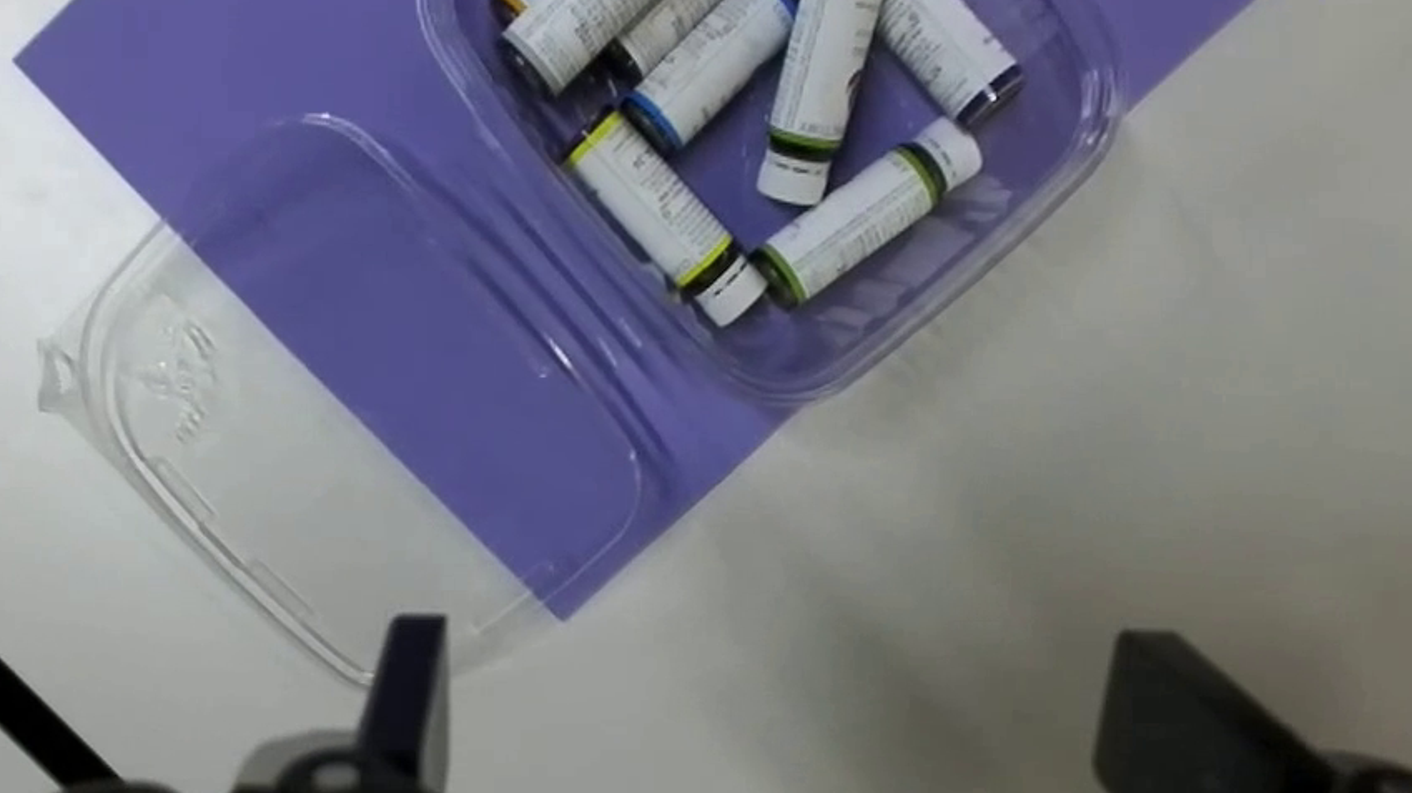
<question>To slide the lid at 418,479 to the horizontal centre of the photo, which way should it move, right or left?</question>
<answer>right</answer>
<question>Going by the picture, should the lid at 418,479 be shifted left or right to make it less off-centre?</question>
<answer>right</answer>
